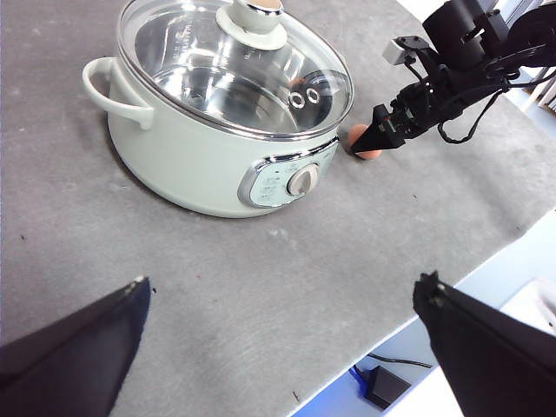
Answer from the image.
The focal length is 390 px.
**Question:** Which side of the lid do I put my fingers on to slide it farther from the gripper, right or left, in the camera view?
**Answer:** Right

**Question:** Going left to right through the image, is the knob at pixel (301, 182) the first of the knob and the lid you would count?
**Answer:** No

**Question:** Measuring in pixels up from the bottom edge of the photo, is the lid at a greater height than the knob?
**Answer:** Yes

